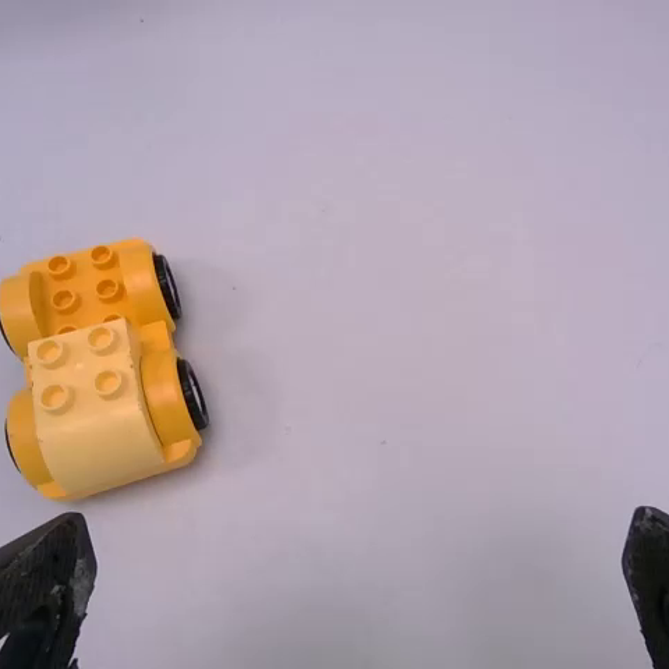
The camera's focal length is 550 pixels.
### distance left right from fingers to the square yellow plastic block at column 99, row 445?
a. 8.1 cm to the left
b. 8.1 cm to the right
a

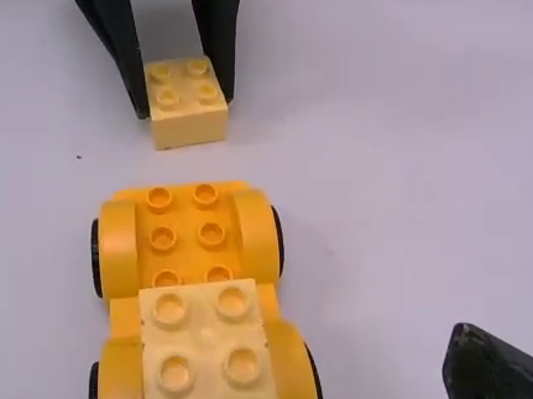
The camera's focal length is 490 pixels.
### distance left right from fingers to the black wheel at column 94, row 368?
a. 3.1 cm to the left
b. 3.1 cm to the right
a

